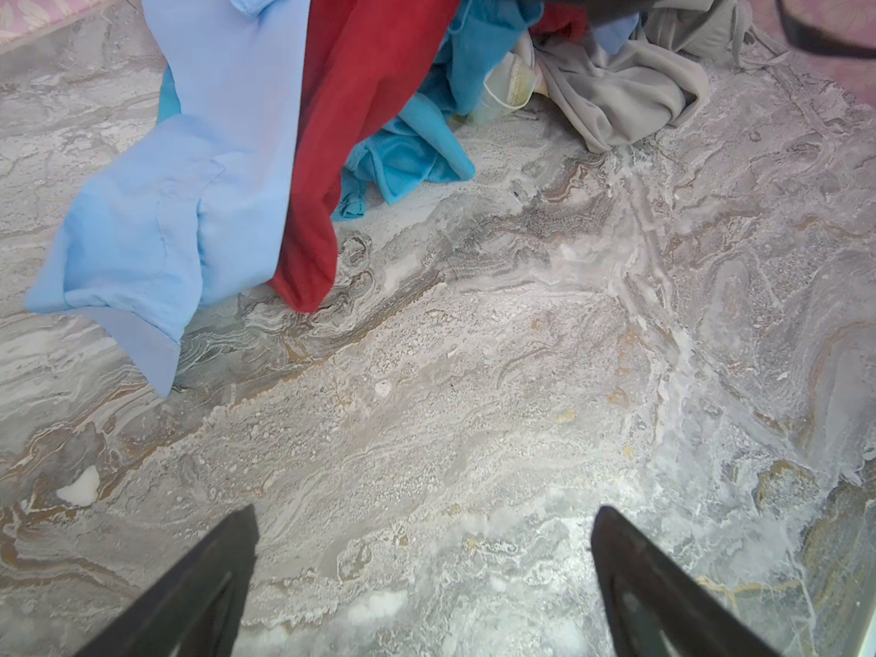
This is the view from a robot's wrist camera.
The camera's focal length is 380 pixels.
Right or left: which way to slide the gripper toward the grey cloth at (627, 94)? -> Right
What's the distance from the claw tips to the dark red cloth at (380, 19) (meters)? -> 0.216 meters
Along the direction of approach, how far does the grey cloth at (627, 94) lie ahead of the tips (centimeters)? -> 29.5 centimeters
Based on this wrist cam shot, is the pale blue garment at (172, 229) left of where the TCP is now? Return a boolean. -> True
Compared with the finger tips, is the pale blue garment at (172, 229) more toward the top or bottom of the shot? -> Top
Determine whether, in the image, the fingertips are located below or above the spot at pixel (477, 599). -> Above
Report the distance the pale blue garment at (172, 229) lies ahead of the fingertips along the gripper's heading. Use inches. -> 5.7 inches
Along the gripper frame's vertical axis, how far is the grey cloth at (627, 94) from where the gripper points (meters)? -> Up: 0.095 meters
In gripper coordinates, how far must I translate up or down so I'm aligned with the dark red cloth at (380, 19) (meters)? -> Up: 0.124 meters
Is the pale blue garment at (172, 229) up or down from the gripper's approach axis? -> Up
